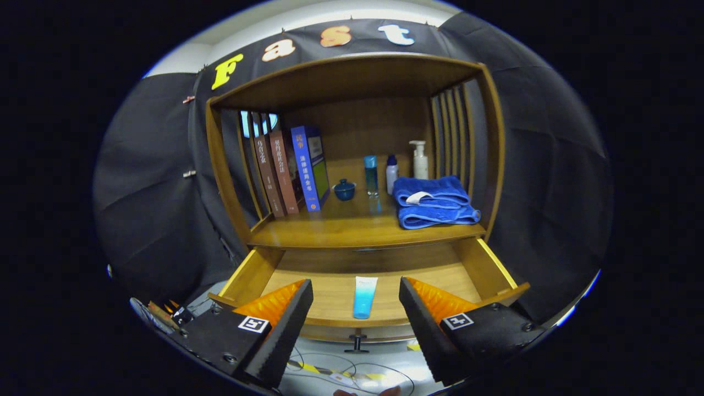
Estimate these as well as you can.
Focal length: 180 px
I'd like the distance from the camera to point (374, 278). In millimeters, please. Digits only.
369
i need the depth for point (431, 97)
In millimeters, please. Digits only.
452
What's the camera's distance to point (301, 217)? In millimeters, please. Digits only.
478
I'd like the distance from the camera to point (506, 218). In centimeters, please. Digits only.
67.4
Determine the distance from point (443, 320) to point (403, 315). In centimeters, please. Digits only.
27.1
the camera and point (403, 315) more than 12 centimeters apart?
yes
